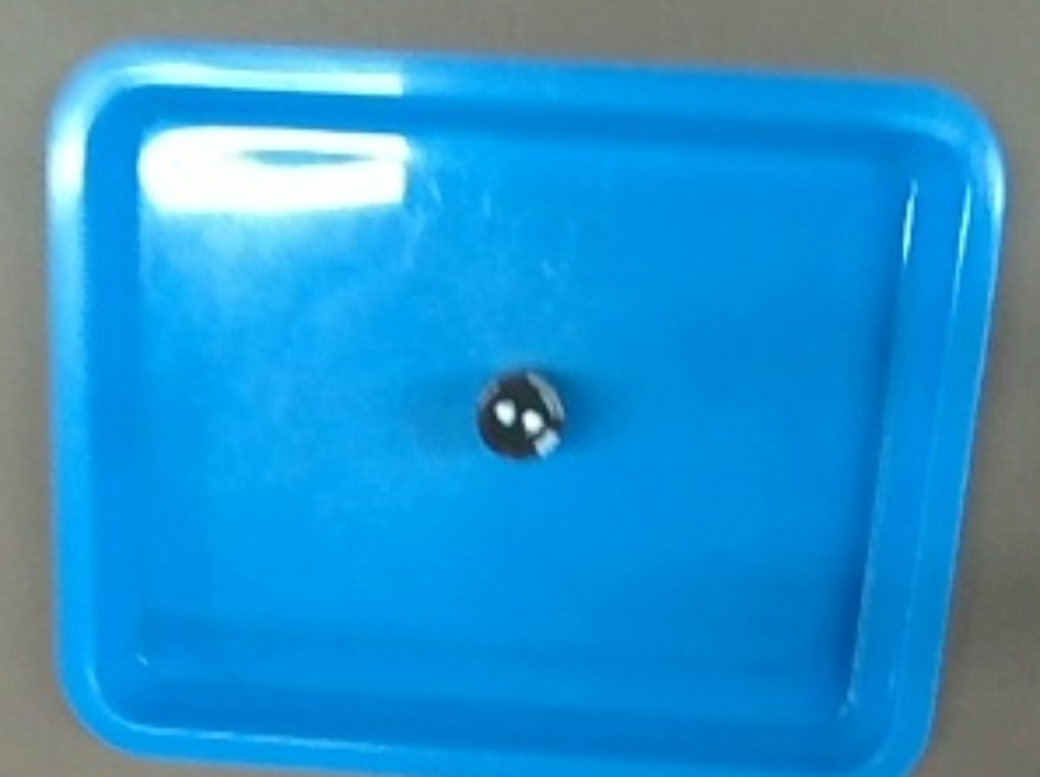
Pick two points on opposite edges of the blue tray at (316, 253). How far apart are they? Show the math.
True size ≈ 33.3 cm
Edges: (55, 393), (967, 452)
Size in pixels = √((967 - 55)² + (452 - 393)²) = 914 px
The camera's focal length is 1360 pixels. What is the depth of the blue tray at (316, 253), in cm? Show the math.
Depth = focal length × true size / size in pixels = 1360 × 33.3 / 914 = 49.5 cm
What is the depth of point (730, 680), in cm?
54.0
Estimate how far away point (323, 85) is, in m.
0.469
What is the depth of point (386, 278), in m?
0.508
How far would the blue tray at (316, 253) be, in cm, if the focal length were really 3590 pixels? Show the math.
Depth = focal length × true size / size in pixels = 3590 × 33.3 / 914 = 130.8 cm
